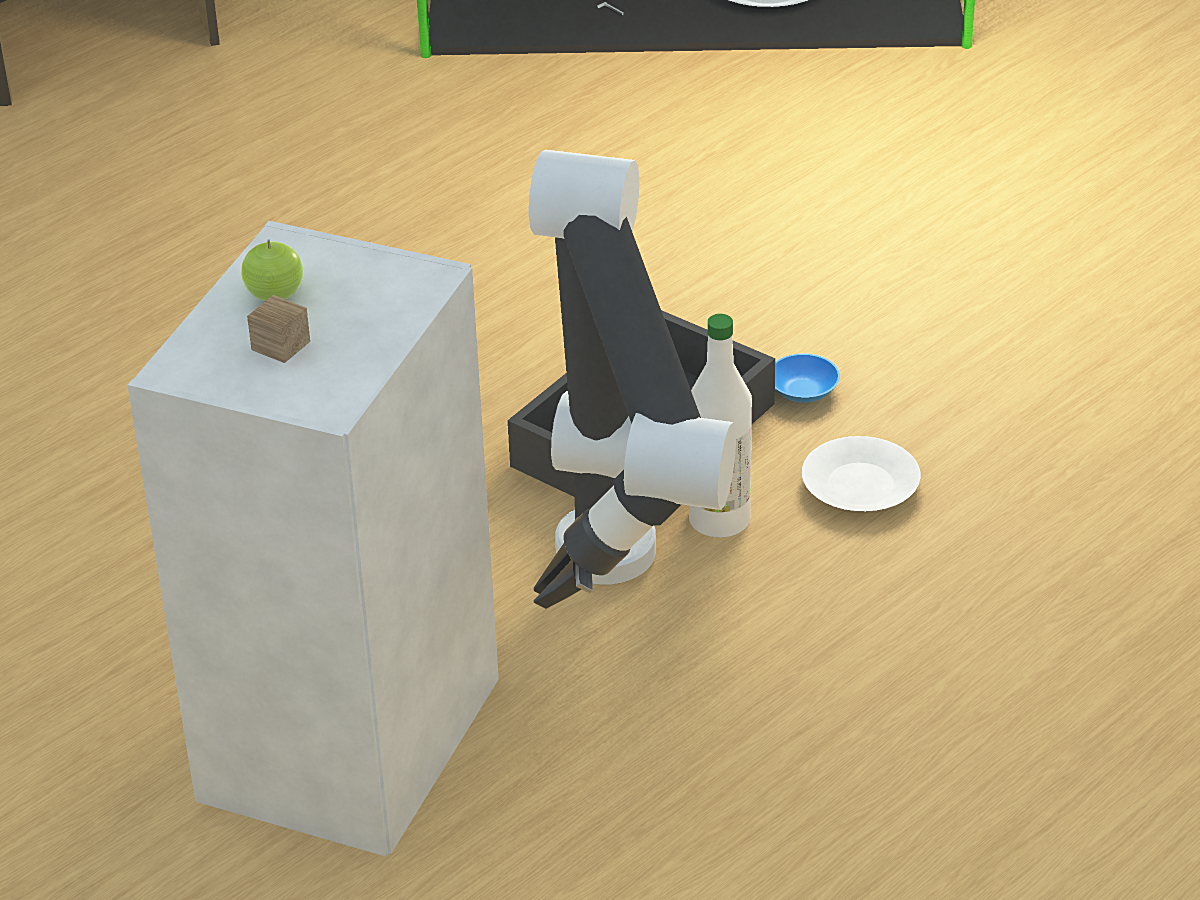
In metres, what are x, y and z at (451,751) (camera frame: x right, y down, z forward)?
(-0.167, 0.340, 3.194)

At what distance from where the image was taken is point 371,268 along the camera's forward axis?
2930 millimetres

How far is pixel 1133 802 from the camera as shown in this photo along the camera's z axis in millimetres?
3116

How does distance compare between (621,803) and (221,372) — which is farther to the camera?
(621,803)

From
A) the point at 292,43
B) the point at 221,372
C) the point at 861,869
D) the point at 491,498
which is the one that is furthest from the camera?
the point at 292,43

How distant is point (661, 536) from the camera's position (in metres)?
3.484

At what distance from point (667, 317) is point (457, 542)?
29.22 inches

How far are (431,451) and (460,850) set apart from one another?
1.511ft

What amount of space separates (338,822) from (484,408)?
778 mm

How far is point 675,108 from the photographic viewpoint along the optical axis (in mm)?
4247

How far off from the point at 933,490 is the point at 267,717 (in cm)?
96.1

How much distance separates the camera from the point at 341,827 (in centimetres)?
307.9

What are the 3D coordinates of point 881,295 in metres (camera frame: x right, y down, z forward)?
(0.384, -0.211, 3.864)

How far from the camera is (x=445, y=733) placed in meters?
3.162

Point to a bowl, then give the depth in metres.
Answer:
(805, 377), 3.719 metres

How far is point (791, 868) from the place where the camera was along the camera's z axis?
3.052 meters

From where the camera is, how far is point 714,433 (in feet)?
9.711
